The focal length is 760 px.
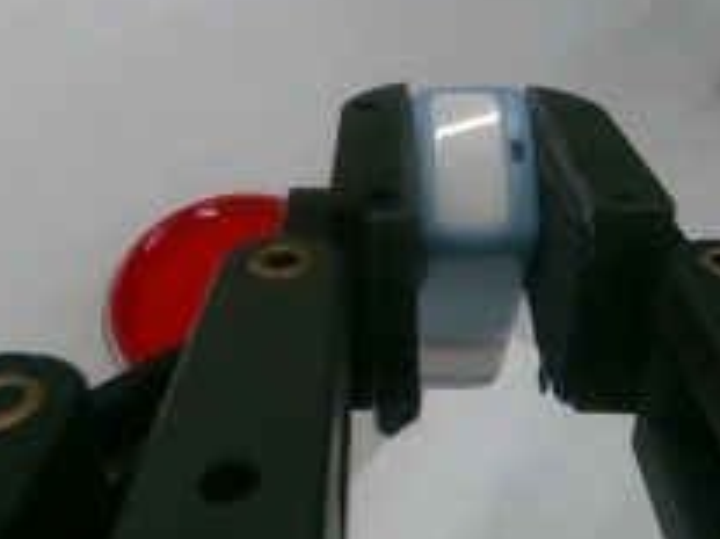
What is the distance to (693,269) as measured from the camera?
0.075 meters

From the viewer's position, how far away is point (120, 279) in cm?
23.2

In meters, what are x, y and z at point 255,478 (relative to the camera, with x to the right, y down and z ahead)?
(-0.007, 0.015, 0.056)

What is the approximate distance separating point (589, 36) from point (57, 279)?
0.243m

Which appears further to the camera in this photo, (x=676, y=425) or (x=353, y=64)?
(x=353, y=64)

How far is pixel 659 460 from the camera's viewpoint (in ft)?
0.263

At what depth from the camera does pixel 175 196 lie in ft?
0.898

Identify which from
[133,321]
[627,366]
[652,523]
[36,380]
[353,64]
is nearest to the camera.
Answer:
[36,380]

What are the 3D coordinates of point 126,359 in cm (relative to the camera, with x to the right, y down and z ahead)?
(-6.5, 2.5, 21.8)

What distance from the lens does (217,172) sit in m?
0.281

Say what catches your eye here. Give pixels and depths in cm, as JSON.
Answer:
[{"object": "pale blue block", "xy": [471, 175], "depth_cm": 10.0}]

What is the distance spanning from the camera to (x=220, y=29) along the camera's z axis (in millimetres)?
332

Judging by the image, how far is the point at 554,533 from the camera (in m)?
0.202

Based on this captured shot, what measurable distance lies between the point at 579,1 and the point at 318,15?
4.90 inches

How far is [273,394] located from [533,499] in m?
0.164

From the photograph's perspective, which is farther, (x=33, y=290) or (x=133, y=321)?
(x=33, y=290)

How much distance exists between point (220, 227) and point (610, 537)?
5.82 inches

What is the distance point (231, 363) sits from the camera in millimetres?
65
